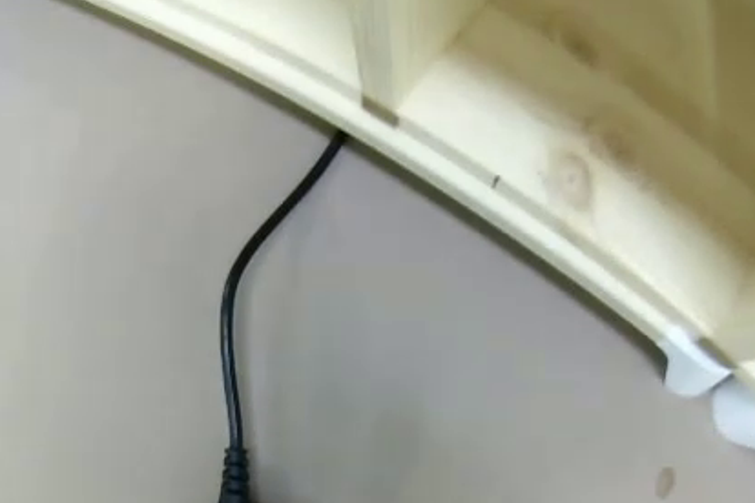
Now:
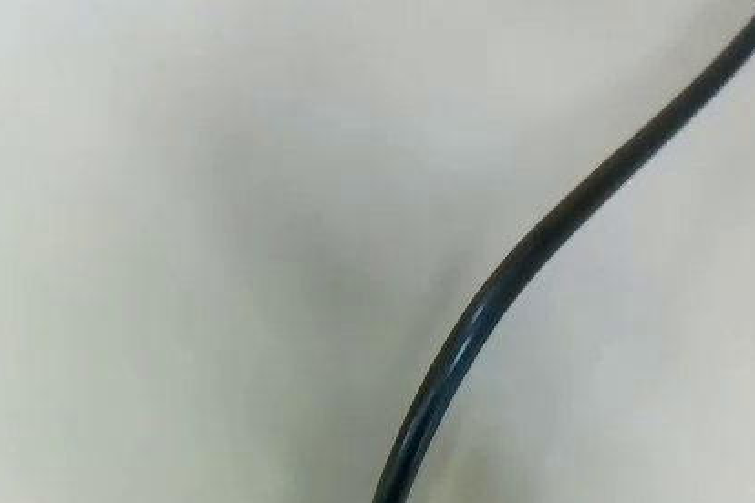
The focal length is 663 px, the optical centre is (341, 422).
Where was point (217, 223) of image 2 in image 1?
out of view
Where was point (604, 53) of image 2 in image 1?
[270, 373]
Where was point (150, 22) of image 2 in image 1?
[61, 417]
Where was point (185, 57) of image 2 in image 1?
[81, 433]
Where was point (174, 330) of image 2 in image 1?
out of view
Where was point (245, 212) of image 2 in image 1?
out of view
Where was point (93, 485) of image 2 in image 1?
out of view
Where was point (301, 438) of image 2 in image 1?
out of view
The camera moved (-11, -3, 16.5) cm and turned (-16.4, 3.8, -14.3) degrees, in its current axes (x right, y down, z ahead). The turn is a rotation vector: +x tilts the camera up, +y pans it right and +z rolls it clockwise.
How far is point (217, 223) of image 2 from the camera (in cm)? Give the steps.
Match in image 1: out of view, so can't triangulate
Estimated depth ≈ 16.9 cm
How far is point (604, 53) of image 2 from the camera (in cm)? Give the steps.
Match in image 1: (270, 373)
Lens distortion: too large to triangulate
Estimated depth ≈ 14.9 cm
